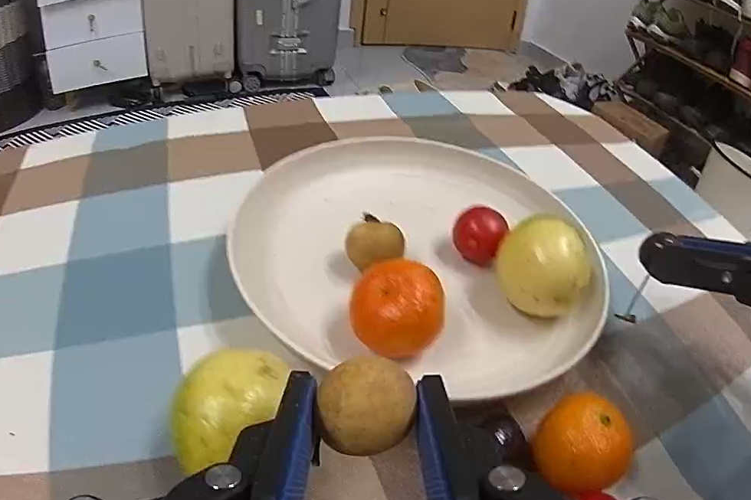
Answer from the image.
breadth of the tan longan: 2 cm
measured depth of the desk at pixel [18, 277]: 22 cm
